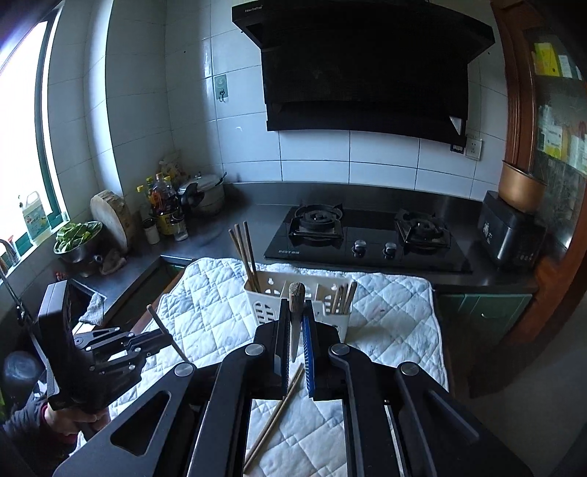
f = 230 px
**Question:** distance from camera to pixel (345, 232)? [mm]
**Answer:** 872 millimetres

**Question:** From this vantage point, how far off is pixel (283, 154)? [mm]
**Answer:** 1027 millimetres

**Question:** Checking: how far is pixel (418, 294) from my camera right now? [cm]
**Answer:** 52.9 centimetres

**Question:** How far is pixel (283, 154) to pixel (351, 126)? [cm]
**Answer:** 36.2 centimetres

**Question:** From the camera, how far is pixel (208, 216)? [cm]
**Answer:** 107.4 centimetres

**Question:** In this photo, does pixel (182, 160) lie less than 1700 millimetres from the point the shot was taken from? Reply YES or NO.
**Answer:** YES

